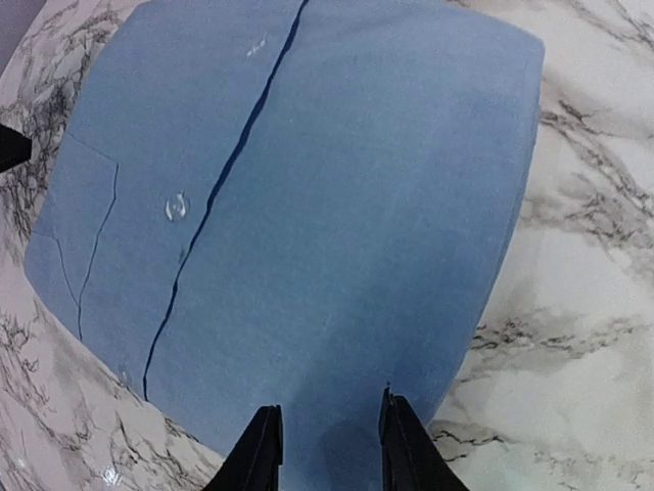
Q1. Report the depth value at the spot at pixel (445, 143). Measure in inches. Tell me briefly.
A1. 4.9in, roughly.

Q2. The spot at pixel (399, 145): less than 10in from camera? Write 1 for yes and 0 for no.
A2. 1

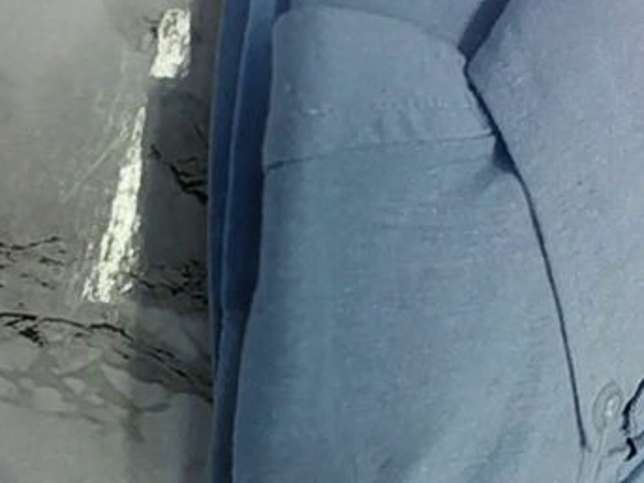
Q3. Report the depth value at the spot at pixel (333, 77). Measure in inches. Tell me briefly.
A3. 3.6in, roughly.

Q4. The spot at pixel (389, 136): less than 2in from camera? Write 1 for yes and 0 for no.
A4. 0

